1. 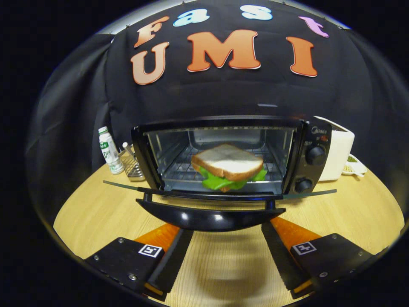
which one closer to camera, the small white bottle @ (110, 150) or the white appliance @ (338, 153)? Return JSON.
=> {"value": "white appliance"}
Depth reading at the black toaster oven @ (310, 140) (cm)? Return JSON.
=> {"value_cm": 15.1}
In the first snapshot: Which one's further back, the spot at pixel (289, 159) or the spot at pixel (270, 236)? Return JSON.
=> {"value": "spot at pixel (289, 159)"}
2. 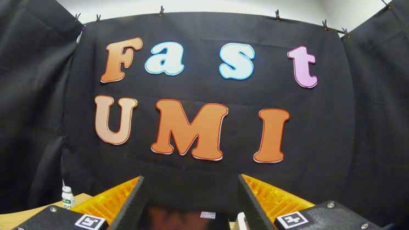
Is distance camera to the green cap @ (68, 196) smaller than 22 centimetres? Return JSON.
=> {"value": false}
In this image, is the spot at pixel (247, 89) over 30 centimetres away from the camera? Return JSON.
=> {"value": true}
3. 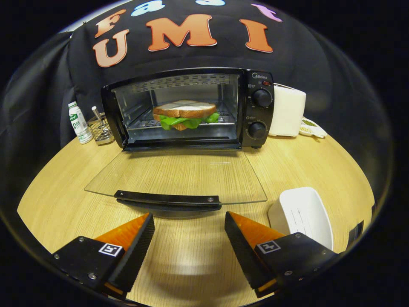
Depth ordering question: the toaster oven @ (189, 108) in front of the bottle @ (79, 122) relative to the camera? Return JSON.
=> {"value": true}
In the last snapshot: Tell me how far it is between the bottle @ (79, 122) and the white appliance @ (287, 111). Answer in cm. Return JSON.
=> {"value_cm": 63.2}
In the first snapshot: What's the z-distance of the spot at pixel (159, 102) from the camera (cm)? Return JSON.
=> {"value_cm": 68.7}
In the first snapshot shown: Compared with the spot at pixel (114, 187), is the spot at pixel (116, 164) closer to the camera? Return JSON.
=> {"value": false}
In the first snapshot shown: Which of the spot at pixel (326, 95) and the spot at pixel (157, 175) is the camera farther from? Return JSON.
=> {"value": "spot at pixel (326, 95)"}
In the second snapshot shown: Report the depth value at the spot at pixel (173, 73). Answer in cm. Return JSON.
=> {"value_cm": 87.4}
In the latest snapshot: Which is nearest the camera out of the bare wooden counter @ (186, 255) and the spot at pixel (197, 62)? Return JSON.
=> {"value": "bare wooden counter @ (186, 255)"}
